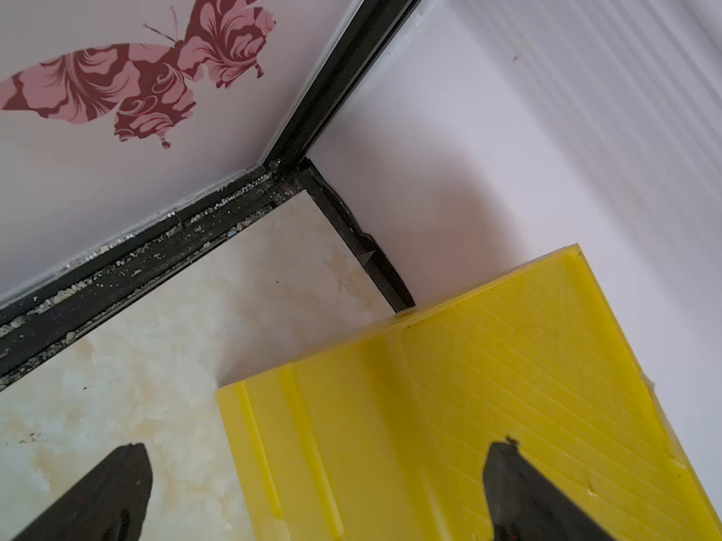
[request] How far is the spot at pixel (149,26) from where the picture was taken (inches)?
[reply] 6.7
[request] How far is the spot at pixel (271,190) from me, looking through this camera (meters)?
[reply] 0.425
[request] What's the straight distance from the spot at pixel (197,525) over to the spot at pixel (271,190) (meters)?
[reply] 0.305
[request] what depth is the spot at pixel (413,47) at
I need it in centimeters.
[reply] 35.7
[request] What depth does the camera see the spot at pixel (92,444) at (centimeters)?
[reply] 25.0
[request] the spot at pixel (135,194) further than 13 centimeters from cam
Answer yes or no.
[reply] Yes.
